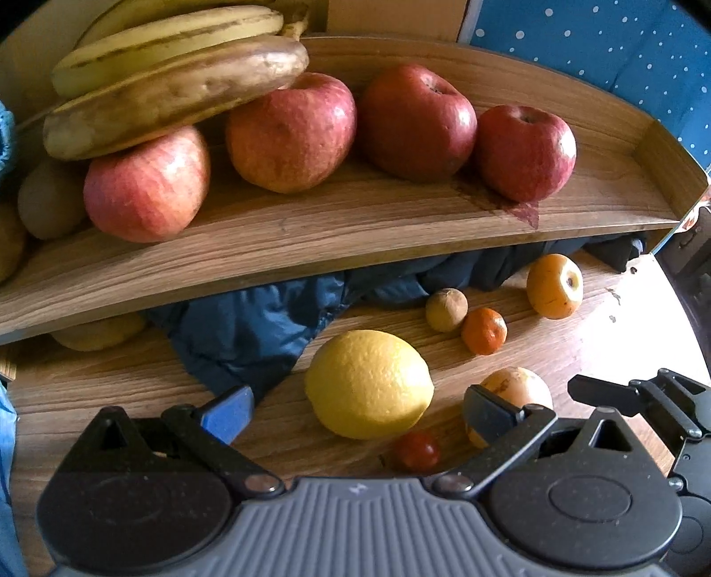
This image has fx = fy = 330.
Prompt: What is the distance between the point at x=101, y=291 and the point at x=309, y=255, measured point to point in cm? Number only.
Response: 11.0

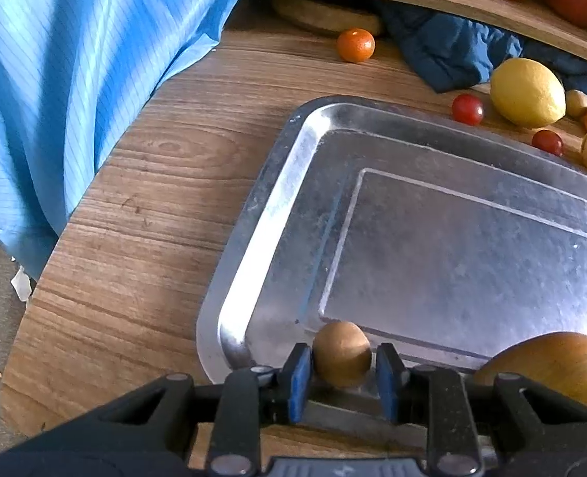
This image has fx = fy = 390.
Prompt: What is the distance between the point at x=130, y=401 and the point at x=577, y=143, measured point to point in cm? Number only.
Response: 35.1

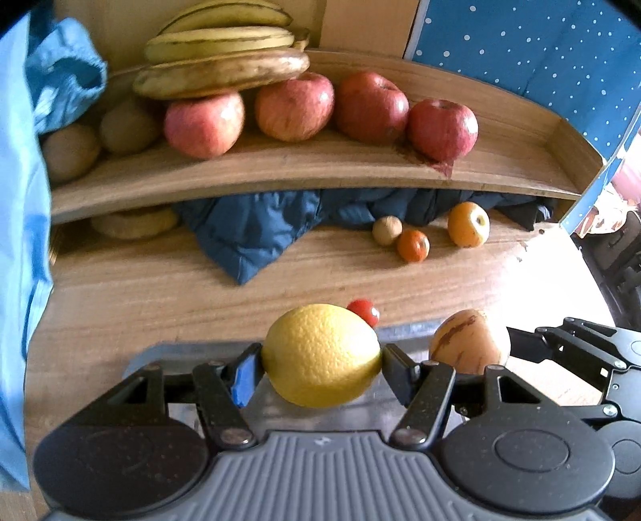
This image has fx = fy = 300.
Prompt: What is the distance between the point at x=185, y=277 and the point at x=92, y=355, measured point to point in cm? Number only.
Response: 10.7

